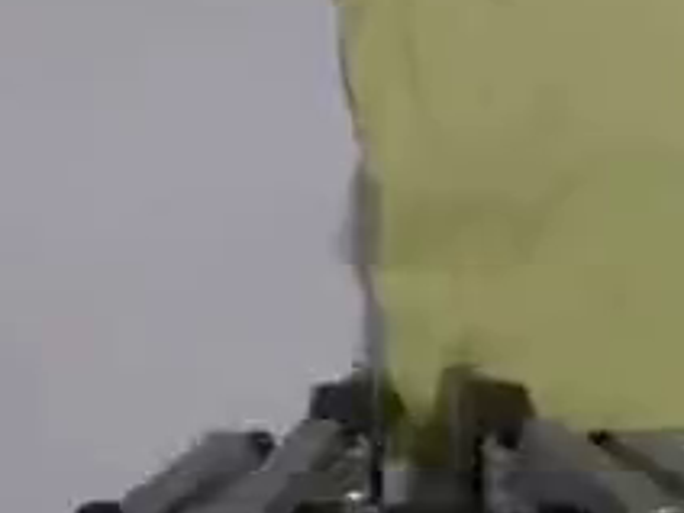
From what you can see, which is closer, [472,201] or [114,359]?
[114,359]

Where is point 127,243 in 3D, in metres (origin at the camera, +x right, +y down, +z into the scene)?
(-0.057, -0.004, 0.285)

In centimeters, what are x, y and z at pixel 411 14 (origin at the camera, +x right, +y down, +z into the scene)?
(2.7, -9.4, 40.7)

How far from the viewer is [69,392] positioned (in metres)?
0.240

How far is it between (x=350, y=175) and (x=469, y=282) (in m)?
0.060

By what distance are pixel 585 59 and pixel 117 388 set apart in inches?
8.74

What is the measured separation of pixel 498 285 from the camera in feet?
0.893

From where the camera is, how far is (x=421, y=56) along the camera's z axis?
37.6 centimetres

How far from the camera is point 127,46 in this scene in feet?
1.254

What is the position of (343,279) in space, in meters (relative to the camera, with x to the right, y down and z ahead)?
(0.000, 0.005, 0.276)

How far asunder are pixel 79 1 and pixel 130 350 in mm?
210

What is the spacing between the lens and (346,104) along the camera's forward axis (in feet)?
1.153

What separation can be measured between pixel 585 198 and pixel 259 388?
0.385ft

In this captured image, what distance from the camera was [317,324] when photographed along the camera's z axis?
0.261 m

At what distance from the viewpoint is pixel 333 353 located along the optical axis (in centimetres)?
25.3

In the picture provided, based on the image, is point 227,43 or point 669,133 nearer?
point 669,133

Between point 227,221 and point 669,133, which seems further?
point 669,133

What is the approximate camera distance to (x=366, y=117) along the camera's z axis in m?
0.338

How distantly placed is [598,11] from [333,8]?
0.106 m

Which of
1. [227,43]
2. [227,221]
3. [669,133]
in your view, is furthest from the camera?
[227,43]

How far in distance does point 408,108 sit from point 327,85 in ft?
0.116

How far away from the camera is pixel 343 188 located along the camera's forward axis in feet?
1.019

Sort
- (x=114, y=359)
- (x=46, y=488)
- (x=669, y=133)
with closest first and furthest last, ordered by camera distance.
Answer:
(x=46, y=488) < (x=114, y=359) < (x=669, y=133)
